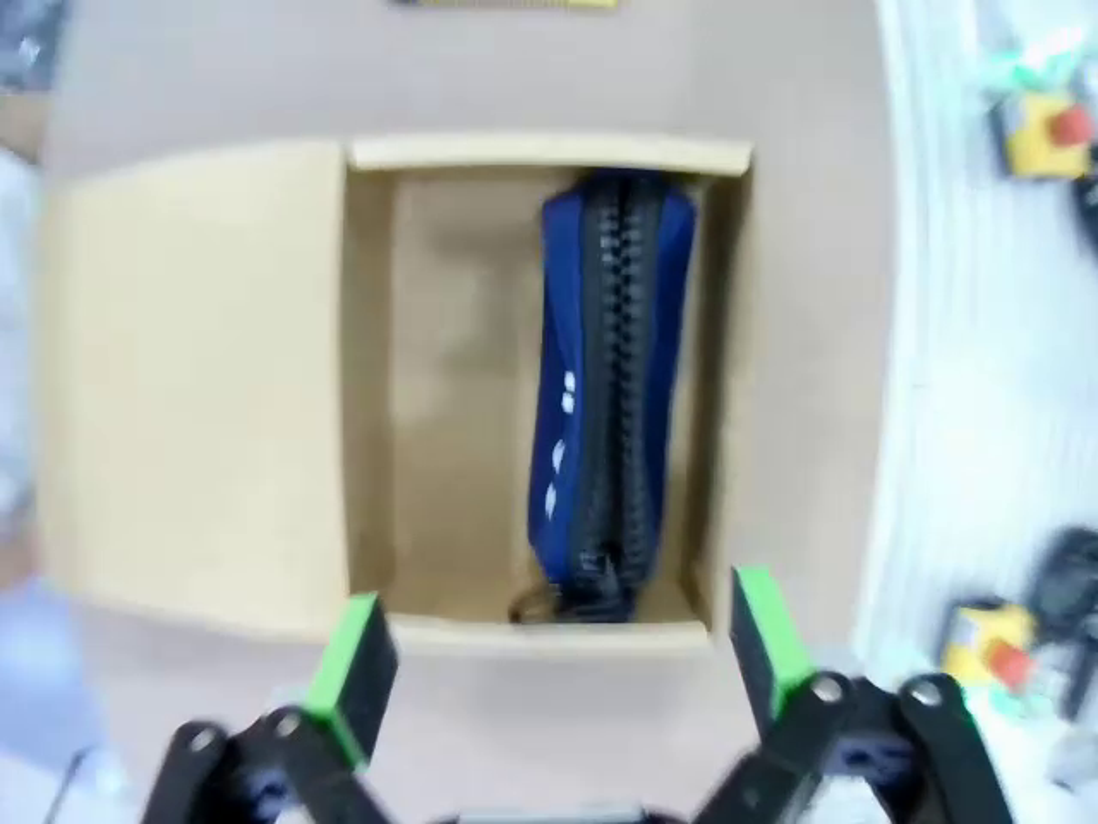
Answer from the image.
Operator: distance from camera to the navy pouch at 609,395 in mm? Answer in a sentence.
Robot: The range from the camera to the navy pouch at 609,395 is 263 millimeters.
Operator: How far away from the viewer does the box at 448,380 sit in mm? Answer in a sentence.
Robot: By my estimate, the box at 448,380 is 353 millimeters from the camera.
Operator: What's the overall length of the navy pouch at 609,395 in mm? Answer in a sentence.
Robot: The estimate for the length of the navy pouch at 609,395 is 209 millimeters.
